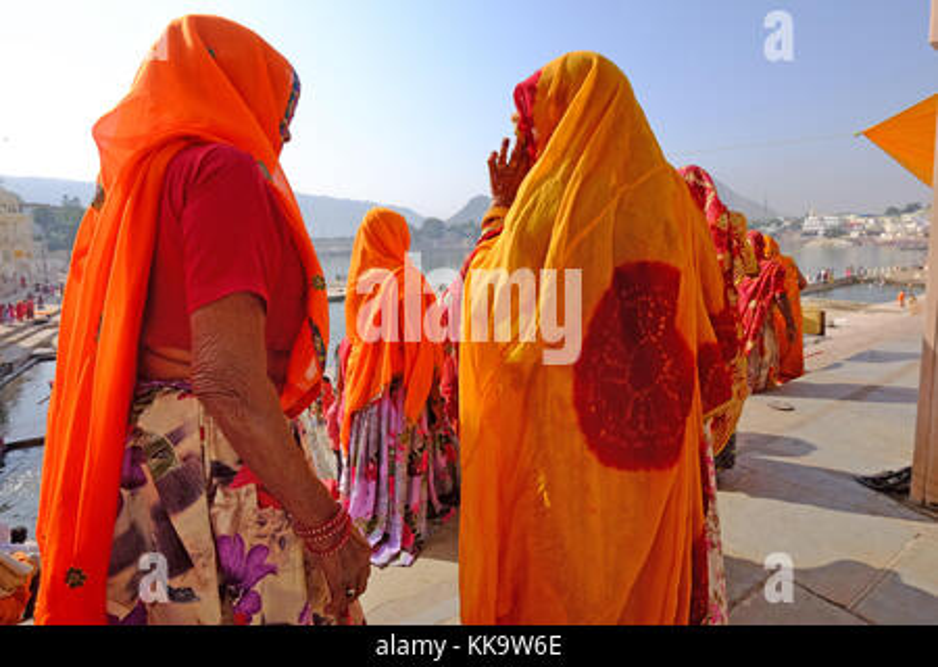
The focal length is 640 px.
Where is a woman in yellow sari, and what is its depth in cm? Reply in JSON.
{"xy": [601, 407], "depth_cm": 116.2}
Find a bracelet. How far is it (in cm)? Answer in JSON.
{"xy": [326, 534], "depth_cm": 86.6}
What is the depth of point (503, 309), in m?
1.195
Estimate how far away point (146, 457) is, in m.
0.838
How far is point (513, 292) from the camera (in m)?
1.195
